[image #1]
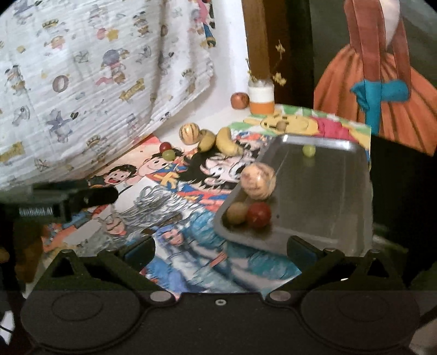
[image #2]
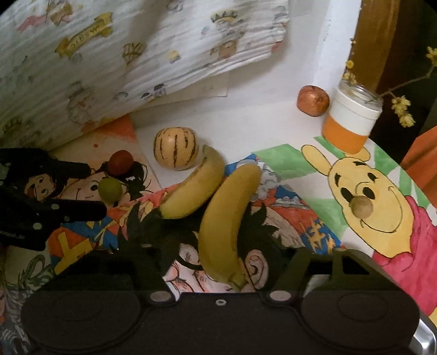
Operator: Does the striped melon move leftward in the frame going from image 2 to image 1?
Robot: no
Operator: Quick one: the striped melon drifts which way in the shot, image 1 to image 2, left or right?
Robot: left
